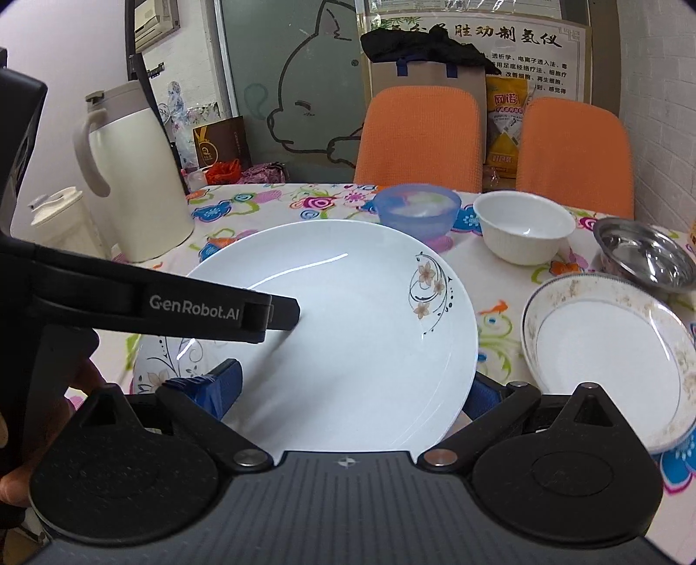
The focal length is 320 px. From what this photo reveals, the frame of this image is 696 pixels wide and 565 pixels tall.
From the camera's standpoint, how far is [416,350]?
14.4 centimetres

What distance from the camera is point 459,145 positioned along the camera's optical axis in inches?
30.13

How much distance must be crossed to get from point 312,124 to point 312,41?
0.432 metres

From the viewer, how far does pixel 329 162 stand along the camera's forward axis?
5.081ft

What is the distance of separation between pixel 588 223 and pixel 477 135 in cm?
47.6

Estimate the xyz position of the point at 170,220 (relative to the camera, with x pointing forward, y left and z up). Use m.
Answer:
(0.406, 0.254, 0.091)

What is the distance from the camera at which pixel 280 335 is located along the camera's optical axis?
16.6 centimetres

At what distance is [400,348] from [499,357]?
0.115 metres

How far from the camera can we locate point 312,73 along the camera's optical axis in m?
1.284

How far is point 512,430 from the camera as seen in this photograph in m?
0.069

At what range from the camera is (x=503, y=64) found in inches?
37.06

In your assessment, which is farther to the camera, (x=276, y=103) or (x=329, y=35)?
(x=276, y=103)

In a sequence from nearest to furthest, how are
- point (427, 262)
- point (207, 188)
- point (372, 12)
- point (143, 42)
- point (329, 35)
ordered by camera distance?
point (427, 262), point (207, 188), point (372, 12), point (329, 35), point (143, 42)

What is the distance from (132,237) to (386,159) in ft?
2.318

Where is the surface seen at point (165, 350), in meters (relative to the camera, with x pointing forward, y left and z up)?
(0.148, 0.096, -0.034)

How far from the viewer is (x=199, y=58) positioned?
1388 mm

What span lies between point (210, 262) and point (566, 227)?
328 millimetres

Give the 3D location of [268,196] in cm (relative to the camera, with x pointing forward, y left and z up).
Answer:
(53.2, 13.9, 15.1)

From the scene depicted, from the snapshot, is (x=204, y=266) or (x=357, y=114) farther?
(x=357, y=114)

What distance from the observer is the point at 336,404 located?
0.450 ft

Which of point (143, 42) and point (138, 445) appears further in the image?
point (143, 42)

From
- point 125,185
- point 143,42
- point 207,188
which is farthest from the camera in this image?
point 143,42

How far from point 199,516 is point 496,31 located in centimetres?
142.6
